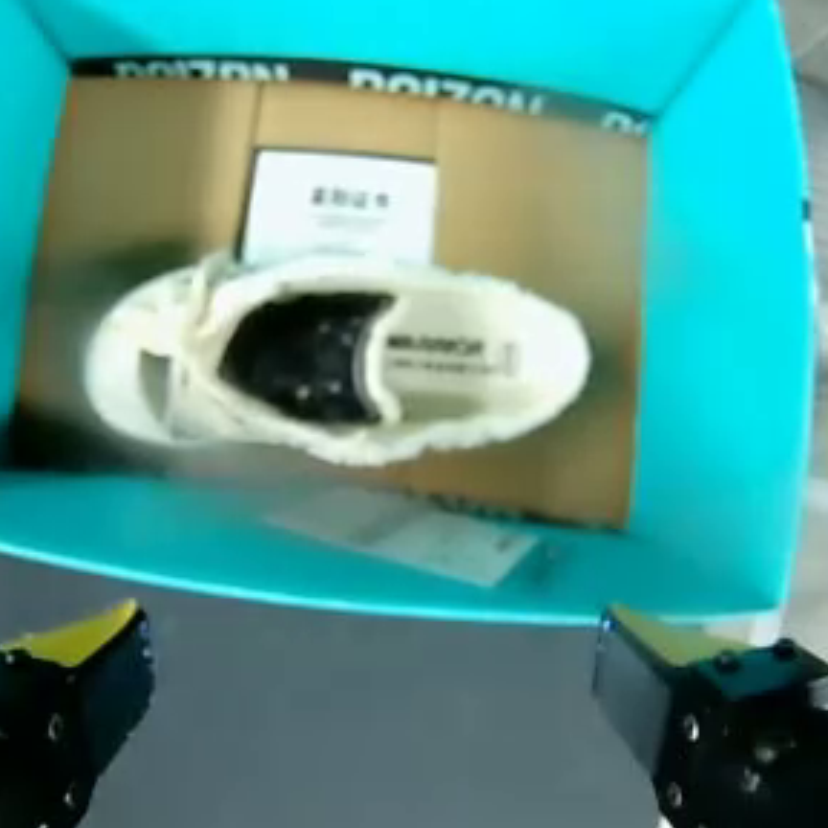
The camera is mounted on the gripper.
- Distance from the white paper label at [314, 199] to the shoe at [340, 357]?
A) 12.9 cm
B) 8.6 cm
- A)
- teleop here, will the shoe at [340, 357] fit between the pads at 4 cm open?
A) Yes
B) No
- B)
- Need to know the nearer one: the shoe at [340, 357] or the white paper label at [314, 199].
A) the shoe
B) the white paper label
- A)
